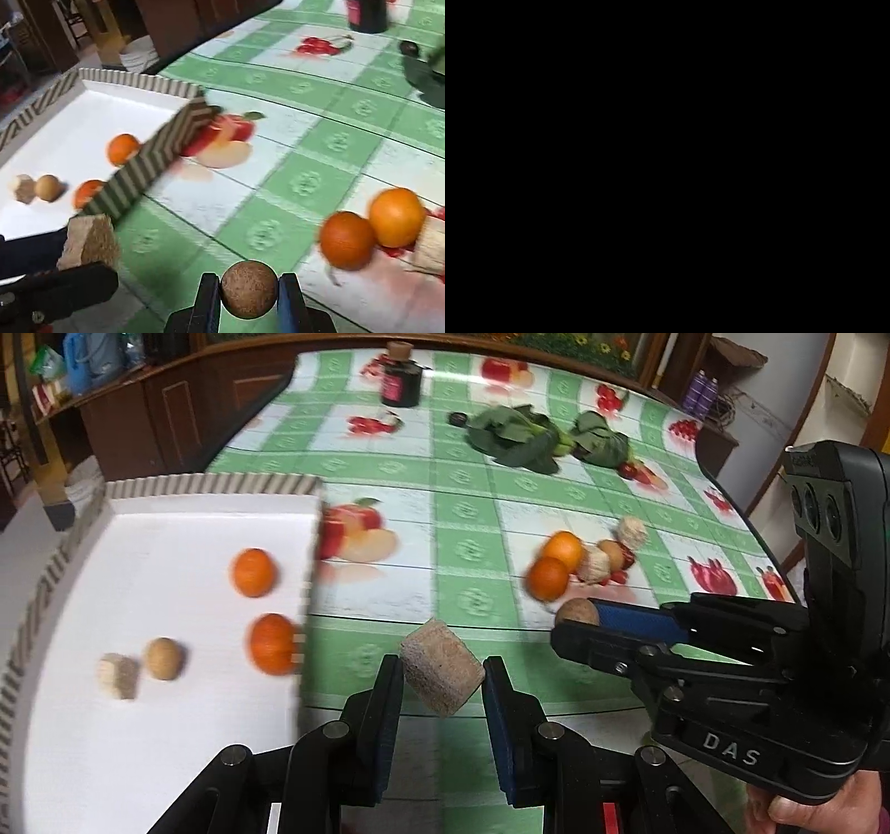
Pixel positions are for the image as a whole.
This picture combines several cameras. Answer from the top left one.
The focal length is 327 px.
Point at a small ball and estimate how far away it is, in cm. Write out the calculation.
Pixel: (249, 290)
Edges: (249, 260), (249, 320)
Apparent span = 320 - 260 = 60 px
Real span ≈ 2.2 cm
Distance = focal length × real span / apparent span = 327 × 2.2 / 60 = 12.0 cm
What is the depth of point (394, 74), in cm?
29.1
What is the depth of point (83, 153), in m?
0.299
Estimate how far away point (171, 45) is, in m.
1.529
